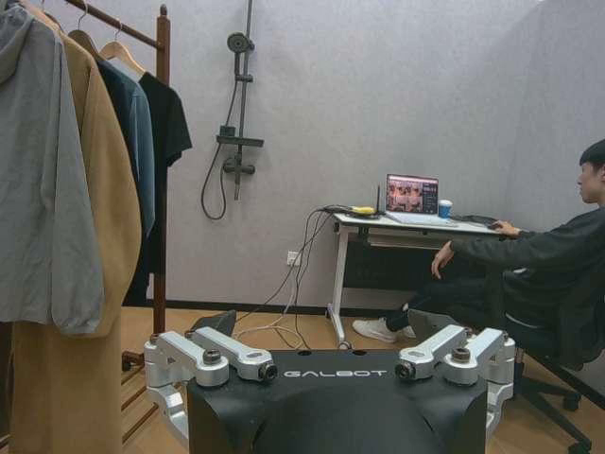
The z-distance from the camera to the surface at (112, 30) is 6.8ft.
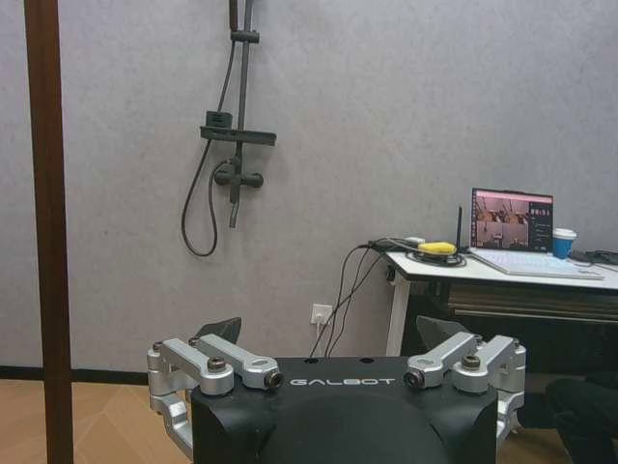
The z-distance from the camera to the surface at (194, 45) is 4.8ft.
